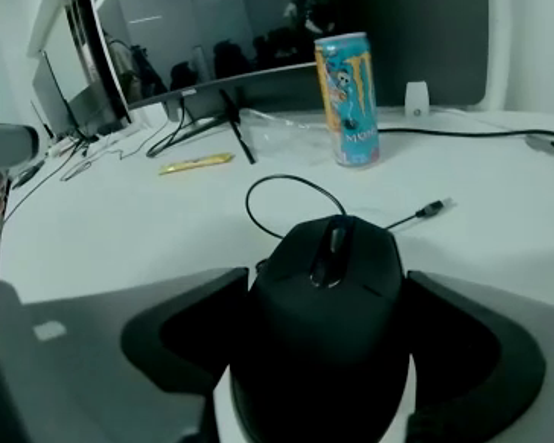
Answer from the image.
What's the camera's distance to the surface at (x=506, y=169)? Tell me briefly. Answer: Somewhere near 166 mm.
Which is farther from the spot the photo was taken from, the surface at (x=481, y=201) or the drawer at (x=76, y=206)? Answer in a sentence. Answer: I can't find the drawer in this picture.
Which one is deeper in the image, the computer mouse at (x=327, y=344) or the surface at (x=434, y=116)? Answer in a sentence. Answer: The surface at (x=434, y=116) is the more distant one.
